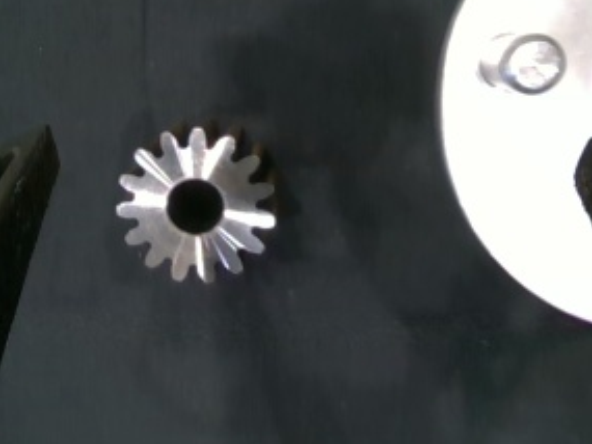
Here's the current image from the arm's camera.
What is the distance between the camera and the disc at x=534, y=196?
7.5 inches
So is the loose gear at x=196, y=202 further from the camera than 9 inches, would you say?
no
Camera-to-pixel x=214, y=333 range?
8.2 inches
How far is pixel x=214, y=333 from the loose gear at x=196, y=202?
2.0 inches
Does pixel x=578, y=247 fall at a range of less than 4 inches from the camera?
no
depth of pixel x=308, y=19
7.2 inches
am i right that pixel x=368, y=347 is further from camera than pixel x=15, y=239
yes
